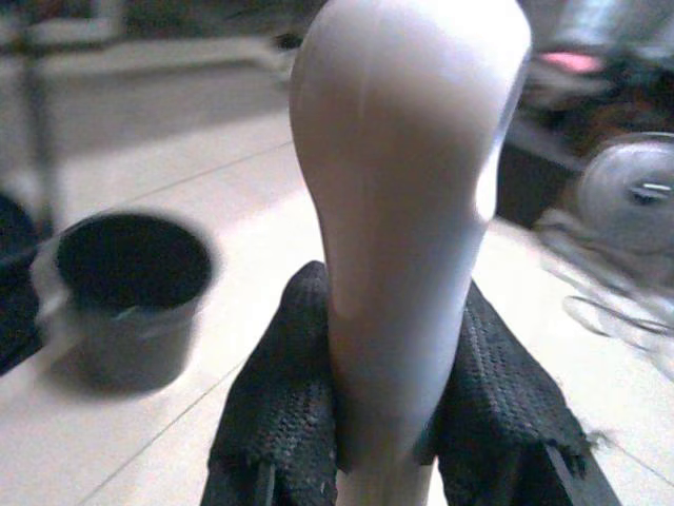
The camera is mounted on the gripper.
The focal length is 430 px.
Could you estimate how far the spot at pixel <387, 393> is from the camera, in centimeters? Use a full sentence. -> From the viewpoint of this photo, the spot at pixel <387, 393> is 6 centimeters away.
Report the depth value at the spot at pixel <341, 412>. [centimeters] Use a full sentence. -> In camera coordinates, the spot at pixel <341, 412> has a depth of 6 centimeters.
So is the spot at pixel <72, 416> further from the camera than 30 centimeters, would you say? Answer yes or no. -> Yes
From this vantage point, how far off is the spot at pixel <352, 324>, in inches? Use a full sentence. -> In this image, the depth of the spot at pixel <352, 324> is roughly 2 inches.
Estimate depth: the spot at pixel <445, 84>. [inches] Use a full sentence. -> Seen from the camera, the spot at pixel <445, 84> lies at a depth of 2 inches.
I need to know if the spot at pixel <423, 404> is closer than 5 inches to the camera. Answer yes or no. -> Yes
